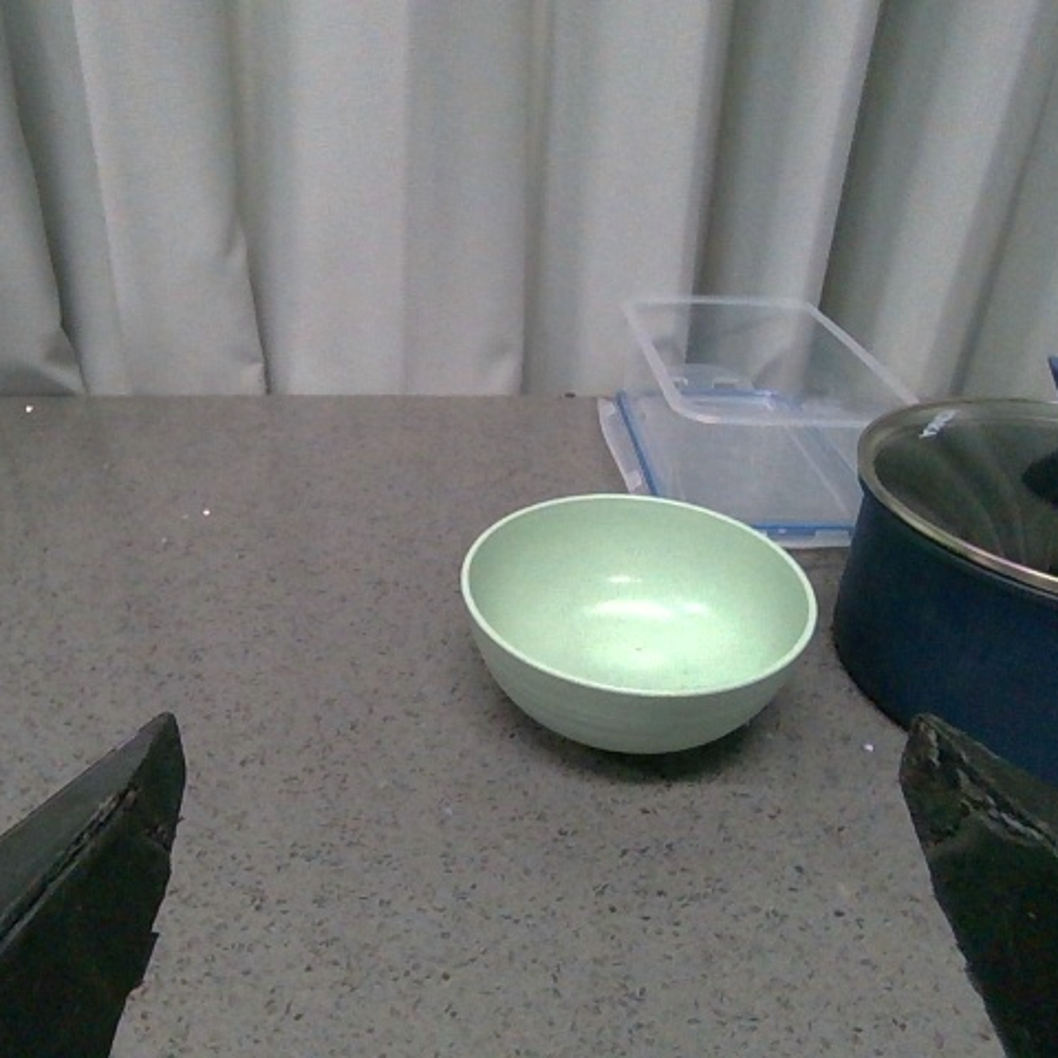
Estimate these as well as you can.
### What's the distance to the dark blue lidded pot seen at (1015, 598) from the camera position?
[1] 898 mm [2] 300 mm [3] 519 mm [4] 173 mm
[2]

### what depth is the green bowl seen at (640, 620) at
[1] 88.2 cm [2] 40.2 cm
[2]

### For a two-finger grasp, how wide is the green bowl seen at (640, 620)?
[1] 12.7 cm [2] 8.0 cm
[1]

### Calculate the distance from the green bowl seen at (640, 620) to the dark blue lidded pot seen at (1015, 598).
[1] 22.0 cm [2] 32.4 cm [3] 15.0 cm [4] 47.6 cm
[3]

